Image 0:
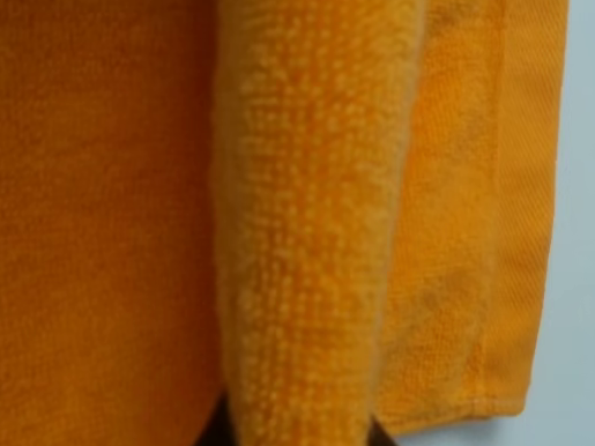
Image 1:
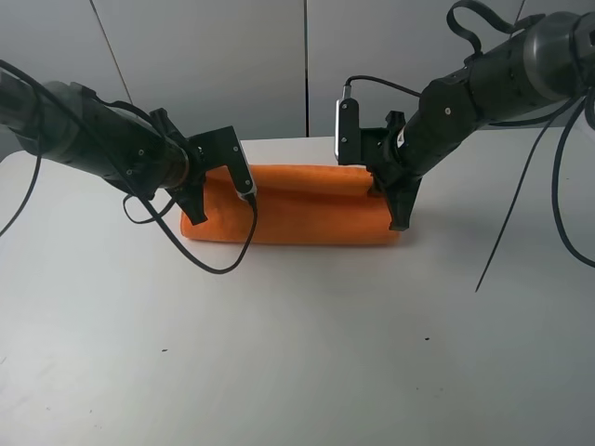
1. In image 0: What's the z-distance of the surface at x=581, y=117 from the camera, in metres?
~0.214 metres.
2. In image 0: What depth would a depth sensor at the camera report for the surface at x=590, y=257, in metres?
~0.224 metres.
